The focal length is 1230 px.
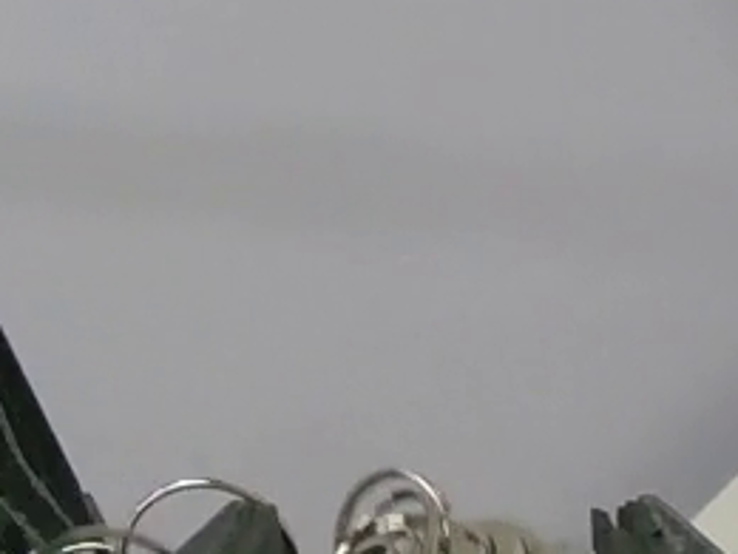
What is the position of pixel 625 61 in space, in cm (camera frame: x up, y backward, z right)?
(14.1, -81.2, 17.1)

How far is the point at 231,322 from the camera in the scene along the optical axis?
0.73 metres

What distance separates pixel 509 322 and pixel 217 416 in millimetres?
195

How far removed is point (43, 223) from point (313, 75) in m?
0.18

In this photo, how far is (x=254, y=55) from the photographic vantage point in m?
0.74

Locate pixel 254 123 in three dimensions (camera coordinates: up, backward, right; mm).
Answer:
(89, -739, -66)

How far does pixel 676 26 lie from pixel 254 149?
0.30 meters

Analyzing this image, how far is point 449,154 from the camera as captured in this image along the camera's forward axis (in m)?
0.77

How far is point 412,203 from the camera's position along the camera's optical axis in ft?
2.51

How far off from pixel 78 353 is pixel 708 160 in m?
0.43

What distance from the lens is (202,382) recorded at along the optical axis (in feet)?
2.38

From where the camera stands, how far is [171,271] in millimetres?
722

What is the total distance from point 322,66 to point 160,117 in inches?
4.01

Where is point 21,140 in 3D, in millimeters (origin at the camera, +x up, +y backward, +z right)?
(74, -701, -190)

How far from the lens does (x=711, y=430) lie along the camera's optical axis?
823 mm

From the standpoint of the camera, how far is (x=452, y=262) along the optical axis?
2.533ft

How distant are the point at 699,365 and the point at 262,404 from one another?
0.30 metres

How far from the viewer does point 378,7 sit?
763 millimetres
